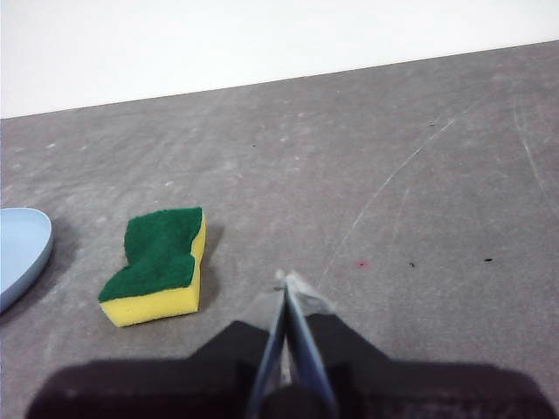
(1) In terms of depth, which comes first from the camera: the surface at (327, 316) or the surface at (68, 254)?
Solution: surface at (327, 316)
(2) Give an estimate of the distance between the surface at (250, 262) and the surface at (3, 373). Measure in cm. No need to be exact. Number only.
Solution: 19
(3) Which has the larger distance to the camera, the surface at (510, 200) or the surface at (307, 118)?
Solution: surface at (307, 118)
